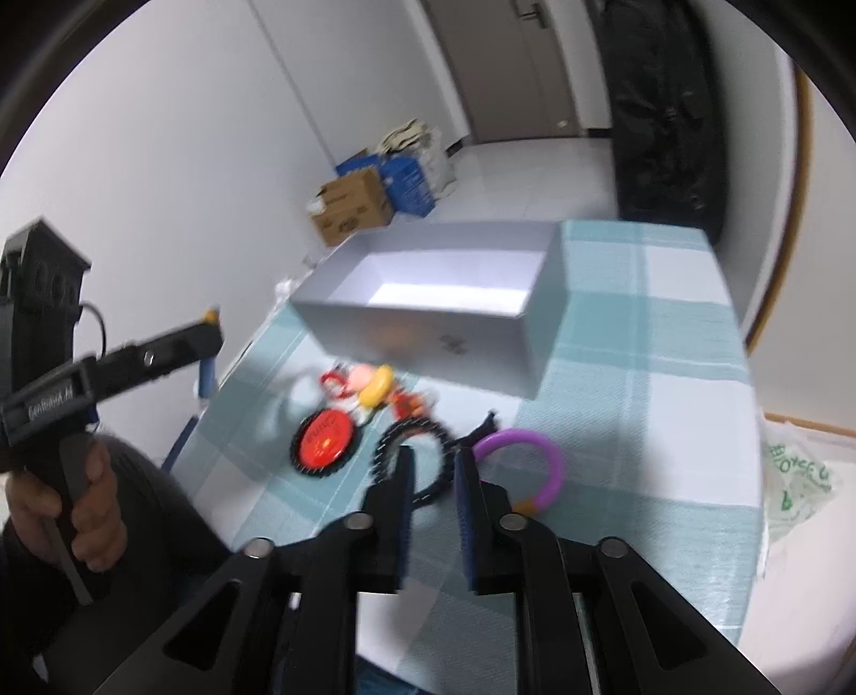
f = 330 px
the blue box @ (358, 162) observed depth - 116.4 cm
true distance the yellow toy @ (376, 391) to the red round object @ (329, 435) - 4.1 cm
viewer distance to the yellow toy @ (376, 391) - 20.3 cm
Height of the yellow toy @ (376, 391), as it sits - 2.0 cm
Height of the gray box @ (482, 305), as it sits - 6.2 cm
